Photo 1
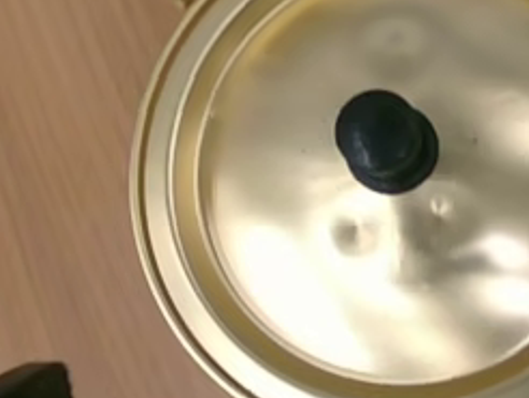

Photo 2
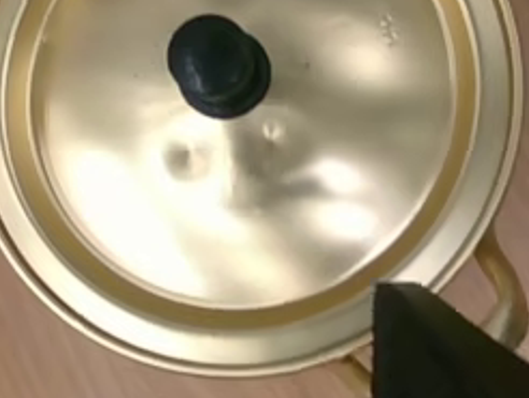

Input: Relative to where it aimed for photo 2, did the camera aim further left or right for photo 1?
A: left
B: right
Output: A
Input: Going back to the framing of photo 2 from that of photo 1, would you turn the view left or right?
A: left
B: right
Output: B
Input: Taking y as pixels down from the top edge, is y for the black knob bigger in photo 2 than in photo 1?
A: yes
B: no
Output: B
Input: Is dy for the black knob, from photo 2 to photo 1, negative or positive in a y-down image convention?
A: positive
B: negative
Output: A
